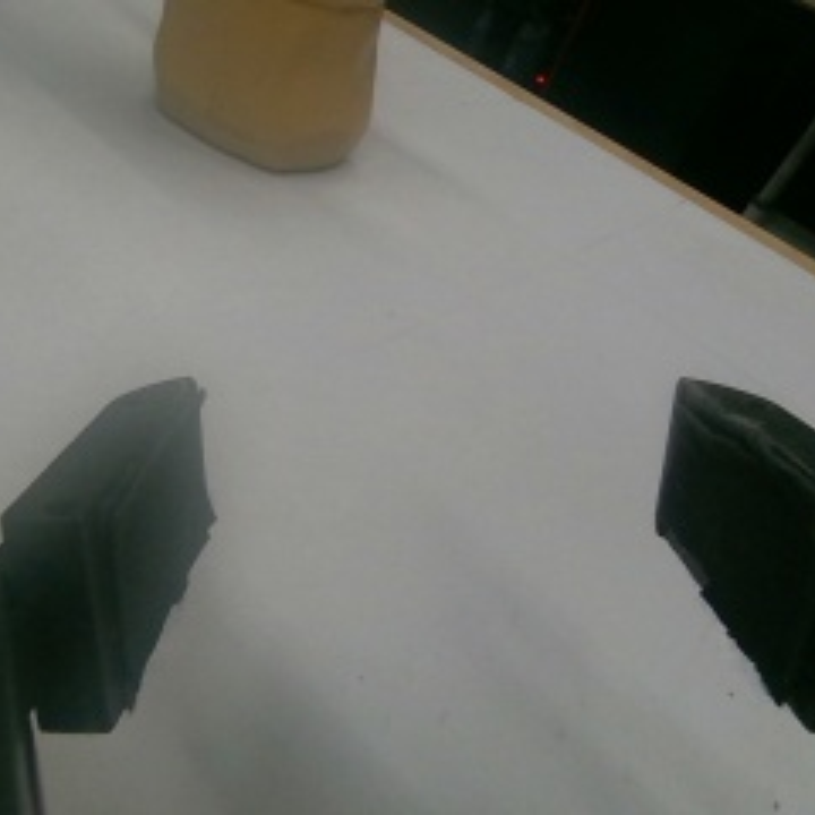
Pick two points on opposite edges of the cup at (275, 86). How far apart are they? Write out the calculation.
Real size ~ 7.9 cm
Edge pixels: (157, 86), (371, 86)
Apparent size = 371 - 157 = 214 px
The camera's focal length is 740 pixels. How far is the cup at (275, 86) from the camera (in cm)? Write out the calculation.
Depth = focal length * real size / apparent size = 740 * 7.9 / 214 = 27.3 cm
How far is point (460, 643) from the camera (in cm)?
14.8
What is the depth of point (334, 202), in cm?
27.1
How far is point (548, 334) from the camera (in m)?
0.249
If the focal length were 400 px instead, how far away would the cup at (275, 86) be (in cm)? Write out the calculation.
Depth = focal length * real size / apparent size = 400 * 7.9 / 214 = 14.8 cm
